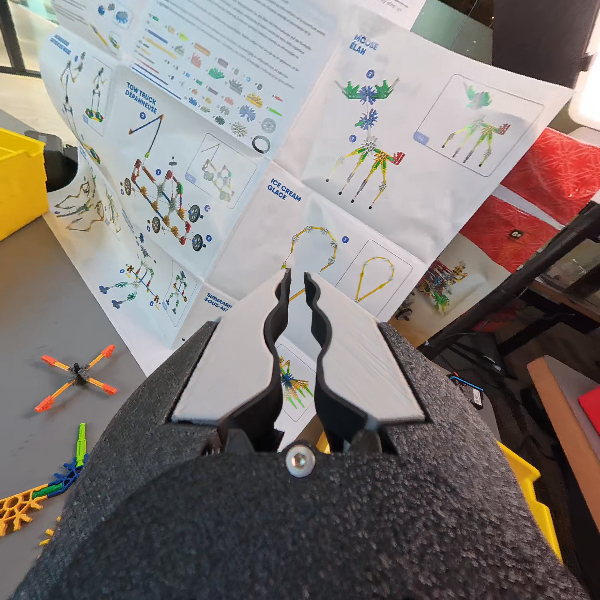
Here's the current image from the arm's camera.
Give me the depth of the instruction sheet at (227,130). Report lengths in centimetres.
~25.4 cm

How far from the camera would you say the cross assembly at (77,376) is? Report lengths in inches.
~10.0 in

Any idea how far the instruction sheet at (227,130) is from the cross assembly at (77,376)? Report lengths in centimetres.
~29.1 cm

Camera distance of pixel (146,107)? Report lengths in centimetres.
~26.7 cm

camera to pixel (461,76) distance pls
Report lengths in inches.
~8.0 in

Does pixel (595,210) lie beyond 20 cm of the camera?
yes

